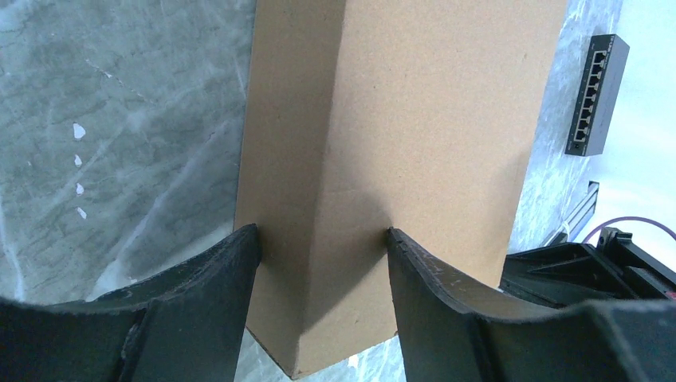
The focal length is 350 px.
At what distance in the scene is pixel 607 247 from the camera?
0.835 ft

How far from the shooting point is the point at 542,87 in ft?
0.698

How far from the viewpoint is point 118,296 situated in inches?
2.92

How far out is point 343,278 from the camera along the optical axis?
0.453 feet

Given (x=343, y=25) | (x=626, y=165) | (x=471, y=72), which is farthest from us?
(x=626, y=165)

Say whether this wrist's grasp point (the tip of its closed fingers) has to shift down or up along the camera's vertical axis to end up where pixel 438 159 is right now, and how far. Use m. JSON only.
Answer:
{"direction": "up", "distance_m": 0.033}

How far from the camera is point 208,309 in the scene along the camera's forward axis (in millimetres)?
90

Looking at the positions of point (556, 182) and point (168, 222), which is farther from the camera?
point (556, 182)

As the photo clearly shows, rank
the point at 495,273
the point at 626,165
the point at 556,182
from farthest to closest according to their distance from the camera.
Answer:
1. the point at 626,165
2. the point at 556,182
3. the point at 495,273

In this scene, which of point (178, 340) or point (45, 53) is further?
point (45, 53)

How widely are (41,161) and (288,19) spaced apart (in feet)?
0.326

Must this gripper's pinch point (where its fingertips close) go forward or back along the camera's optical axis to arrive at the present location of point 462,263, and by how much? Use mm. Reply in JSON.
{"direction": "forward", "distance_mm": 53}

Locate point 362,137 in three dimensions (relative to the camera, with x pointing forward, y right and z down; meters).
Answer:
(0.125, 0.009, -0.020)

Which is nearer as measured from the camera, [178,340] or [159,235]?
[178,340]

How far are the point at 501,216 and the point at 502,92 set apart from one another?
80 mm

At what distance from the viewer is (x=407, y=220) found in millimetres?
155

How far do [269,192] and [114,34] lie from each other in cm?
7.8

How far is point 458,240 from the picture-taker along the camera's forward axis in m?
0.191

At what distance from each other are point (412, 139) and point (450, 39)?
0.045m

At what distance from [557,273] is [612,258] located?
40mm

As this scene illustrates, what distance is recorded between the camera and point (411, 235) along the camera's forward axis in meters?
0.160

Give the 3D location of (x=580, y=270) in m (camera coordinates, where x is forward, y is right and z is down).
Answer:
(0.253, 0.181, 0.057)

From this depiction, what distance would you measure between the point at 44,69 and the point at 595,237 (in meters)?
0.891

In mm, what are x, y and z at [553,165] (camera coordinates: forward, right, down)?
(469, 298, -39)

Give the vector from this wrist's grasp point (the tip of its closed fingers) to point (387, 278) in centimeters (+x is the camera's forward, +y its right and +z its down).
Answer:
(0.7, 2.9, 2.1)

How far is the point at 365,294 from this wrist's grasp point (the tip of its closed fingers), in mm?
33

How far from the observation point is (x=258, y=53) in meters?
0.145
